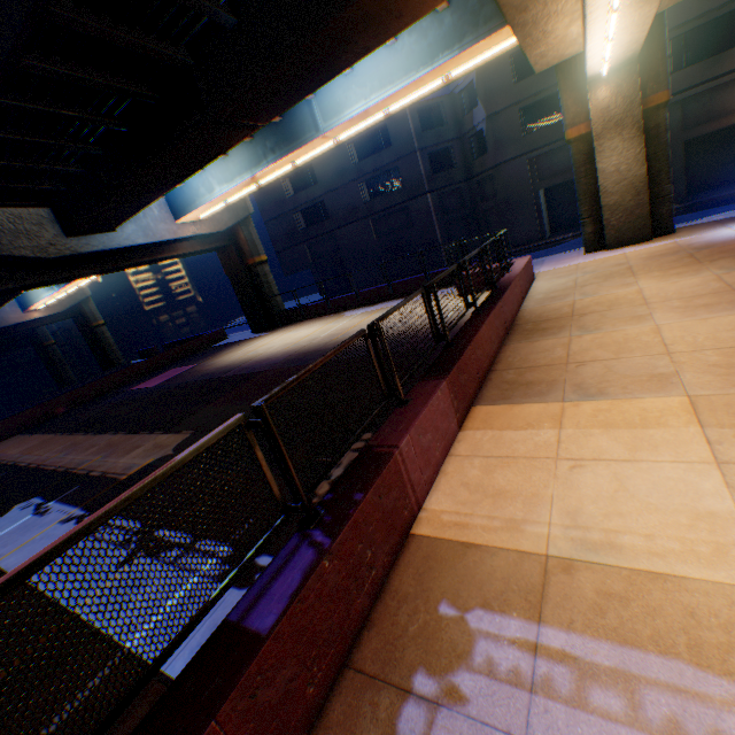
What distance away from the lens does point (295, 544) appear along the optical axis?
3.33m

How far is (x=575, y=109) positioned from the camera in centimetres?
1405

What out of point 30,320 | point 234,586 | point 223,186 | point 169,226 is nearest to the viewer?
point 234,586

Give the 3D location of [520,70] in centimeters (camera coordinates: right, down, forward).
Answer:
(968, -1874, 2320)

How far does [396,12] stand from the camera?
8039mm

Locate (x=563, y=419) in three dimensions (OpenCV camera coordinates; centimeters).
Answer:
(289, 77, 543)

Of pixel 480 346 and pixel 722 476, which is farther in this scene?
pixel 480 346

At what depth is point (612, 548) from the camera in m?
3.37

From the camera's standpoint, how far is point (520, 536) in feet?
12.5

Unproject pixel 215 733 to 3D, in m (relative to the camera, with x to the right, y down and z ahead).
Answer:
(-0.91, 2.18, 2.19)

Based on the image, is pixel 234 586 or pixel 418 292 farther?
pixel 418 292

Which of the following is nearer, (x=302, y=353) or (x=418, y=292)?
(x=418, y=292)

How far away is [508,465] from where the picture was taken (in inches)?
192

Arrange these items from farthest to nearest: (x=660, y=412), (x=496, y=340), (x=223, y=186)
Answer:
(x=223, y=186) > (x=496, y=340) > (x=660, y=412)

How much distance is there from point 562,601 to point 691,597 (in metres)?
0.91

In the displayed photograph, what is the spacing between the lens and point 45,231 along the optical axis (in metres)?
15.2

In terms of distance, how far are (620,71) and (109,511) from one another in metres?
18.6

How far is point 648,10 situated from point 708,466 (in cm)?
1103

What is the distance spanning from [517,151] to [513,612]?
1116 inches

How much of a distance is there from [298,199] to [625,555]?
35914mm

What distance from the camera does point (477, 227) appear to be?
29891 millimetres

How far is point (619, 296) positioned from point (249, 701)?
36.2ft

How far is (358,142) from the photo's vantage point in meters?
29.8
